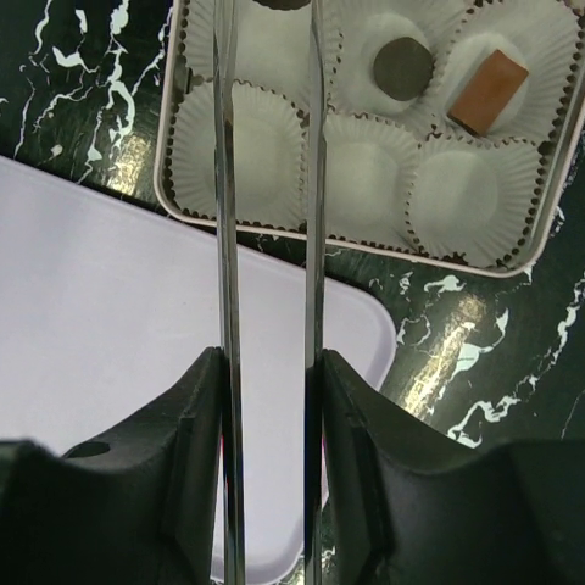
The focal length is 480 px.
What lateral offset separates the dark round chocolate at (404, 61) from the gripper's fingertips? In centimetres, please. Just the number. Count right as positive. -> +6.4
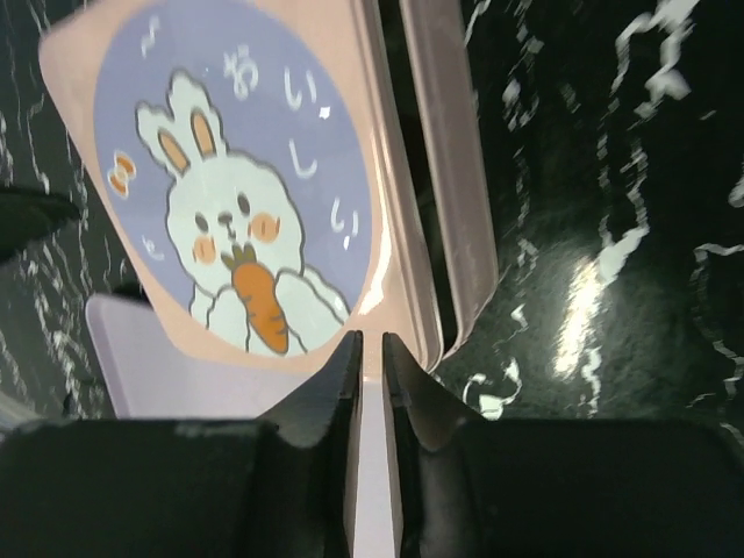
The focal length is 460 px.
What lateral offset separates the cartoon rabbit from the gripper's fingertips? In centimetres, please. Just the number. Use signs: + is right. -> -6.3
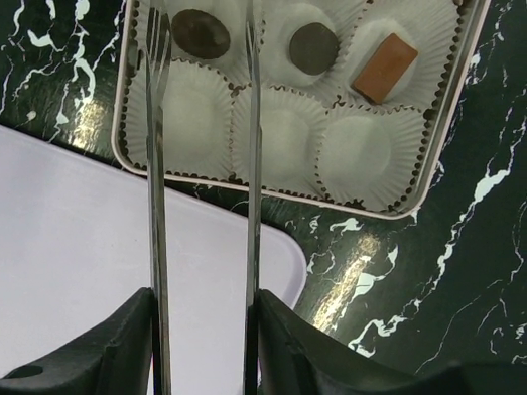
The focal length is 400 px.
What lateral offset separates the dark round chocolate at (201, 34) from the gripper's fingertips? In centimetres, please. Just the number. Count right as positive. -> -0.2
